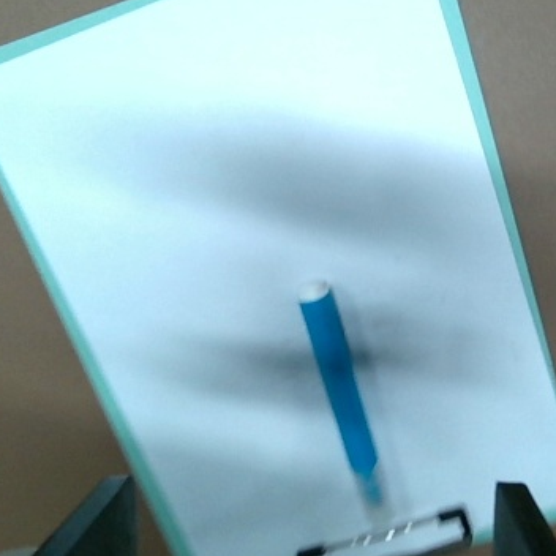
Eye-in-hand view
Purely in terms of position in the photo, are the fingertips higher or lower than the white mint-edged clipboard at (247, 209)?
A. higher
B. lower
B.
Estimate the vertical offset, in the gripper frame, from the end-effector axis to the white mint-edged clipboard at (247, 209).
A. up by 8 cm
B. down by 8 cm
A.
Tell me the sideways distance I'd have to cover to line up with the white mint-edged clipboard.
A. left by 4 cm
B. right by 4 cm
A.
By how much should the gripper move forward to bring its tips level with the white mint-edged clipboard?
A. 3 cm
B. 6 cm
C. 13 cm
C.
